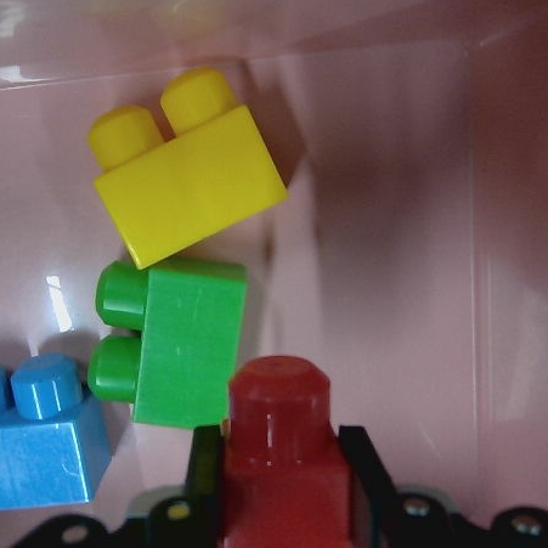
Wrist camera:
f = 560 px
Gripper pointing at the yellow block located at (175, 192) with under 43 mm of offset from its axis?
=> No
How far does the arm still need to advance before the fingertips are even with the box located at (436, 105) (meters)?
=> About 0.078 m
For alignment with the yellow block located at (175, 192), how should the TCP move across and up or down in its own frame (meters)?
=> 0.035 m to the left, 0.077 m up
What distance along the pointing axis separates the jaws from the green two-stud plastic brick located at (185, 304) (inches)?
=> About 2.1 in
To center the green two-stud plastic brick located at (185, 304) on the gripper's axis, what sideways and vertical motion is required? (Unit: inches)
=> 1.3 in to the left, 1.4 in up
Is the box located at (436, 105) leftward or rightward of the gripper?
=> Right
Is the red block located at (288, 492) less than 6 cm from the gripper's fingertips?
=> Yes
